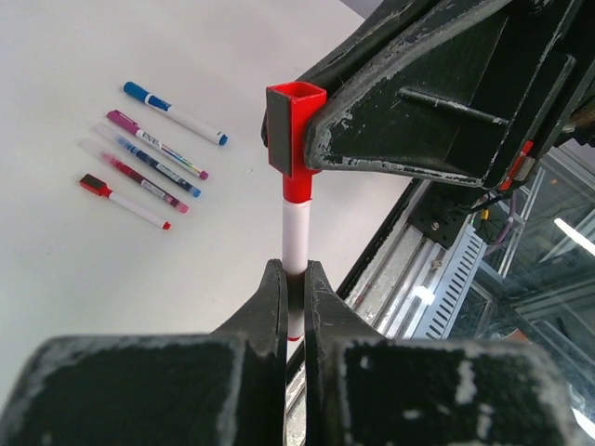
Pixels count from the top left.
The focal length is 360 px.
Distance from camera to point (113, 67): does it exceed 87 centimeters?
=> no
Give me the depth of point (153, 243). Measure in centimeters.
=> 38.5 centimeters
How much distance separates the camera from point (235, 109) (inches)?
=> 19.7 inches
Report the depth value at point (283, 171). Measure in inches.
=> 4.0 inches
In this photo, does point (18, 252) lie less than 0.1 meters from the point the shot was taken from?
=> no
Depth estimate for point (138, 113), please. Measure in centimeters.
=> 45.0 centimeters
